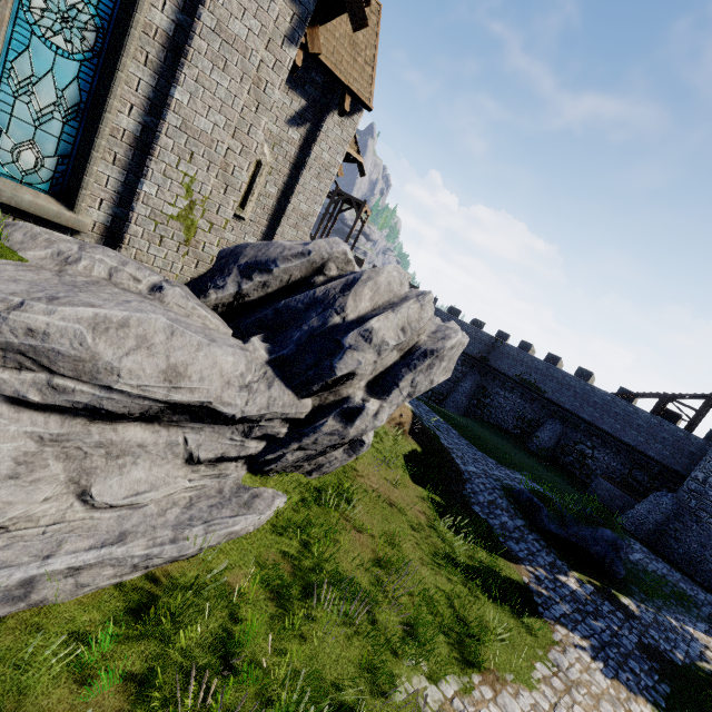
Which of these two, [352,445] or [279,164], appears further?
[279,164]

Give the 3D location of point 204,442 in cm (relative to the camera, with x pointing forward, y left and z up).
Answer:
(592, 252, -143)

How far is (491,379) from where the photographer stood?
3400 cm

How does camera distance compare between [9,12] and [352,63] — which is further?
[352,63]

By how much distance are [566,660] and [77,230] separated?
13786mm

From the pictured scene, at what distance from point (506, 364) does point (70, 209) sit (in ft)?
108

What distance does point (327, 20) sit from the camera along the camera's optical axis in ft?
23.1

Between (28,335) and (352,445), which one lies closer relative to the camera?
(28,335)

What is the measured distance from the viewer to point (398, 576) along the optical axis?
306 inches

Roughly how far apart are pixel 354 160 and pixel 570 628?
1490 cm

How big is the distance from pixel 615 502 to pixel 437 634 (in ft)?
74.8

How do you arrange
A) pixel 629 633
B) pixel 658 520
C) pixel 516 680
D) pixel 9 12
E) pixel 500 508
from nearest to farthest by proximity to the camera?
1. pixel 9 12
2. pixel 516 680
3. pixel 629 633
4. pixel 500 508
5. pixel 658 520

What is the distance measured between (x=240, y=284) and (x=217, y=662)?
231 inches

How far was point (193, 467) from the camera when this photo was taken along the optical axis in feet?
20.7

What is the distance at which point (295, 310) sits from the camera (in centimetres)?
714

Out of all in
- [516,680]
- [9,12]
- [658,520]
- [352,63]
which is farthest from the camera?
[658,520]

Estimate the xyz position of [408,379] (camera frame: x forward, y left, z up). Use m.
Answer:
(7.66, -1.14, -0.51)

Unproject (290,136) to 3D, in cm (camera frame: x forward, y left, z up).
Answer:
(953, 174, 588)

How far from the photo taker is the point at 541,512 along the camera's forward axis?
14680 millimetres

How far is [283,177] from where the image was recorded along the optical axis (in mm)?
9883

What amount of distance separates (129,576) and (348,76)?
11653 mm

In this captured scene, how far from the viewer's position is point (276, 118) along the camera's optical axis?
9.17 metres

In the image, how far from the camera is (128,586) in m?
4.98
